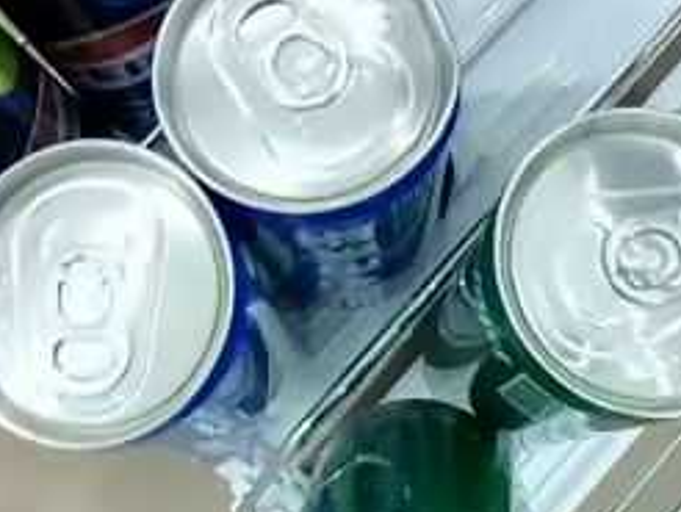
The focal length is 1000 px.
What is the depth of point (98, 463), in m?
0.30
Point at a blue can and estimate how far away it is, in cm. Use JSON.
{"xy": [308, 59], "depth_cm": 16.3}
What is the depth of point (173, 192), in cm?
16.1
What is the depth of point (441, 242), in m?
0.29
